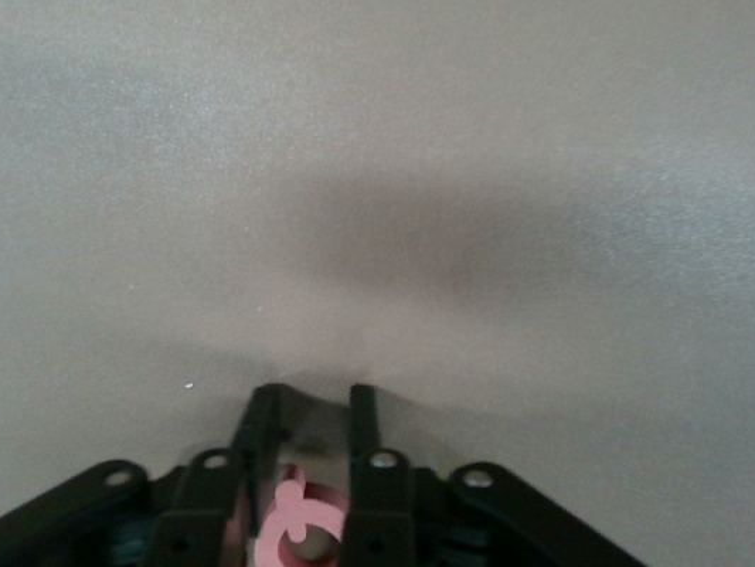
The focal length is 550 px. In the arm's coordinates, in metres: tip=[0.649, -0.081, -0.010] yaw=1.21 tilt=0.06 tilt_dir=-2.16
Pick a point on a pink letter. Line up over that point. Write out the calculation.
Pink letter: at (301, 522)
Where the gripper would land: (310, 440)
Offset right in the image ≈ -0.001 m
Offset up in the image ≈ -0.019 m
Image right, in the arm's axes = (cos(yaw), sin(yaw)) = (cos(1.21), sin(1.21)) = (0.353, 0.936)
Image up, in the arm's axes = (-sin(yaw), cos(yaw)) = (-0.936, 0.353)
Move = offset right × image right + offset up × image up = -0.001 × (0.353, 0.936) + (-0.019) × (-0.936, 0.353) = (0.017, -0.008) m
Goal = tip + move = (0.649, -0.081) + (0.017, -0.008) = (0.666, -0.089) m
Distance to move = √(0.017² + (-0.008)²) = 0.019 m
Already lined up (within 0.02 m)? 0.019 < 0.02, so yes
